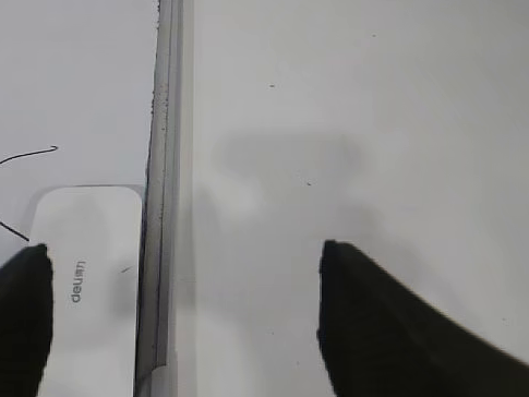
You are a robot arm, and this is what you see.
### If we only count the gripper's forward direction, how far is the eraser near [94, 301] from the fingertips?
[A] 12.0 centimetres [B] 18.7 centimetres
A

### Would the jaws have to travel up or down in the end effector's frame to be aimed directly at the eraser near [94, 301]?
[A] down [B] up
A

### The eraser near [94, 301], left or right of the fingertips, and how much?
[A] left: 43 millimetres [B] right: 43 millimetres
A

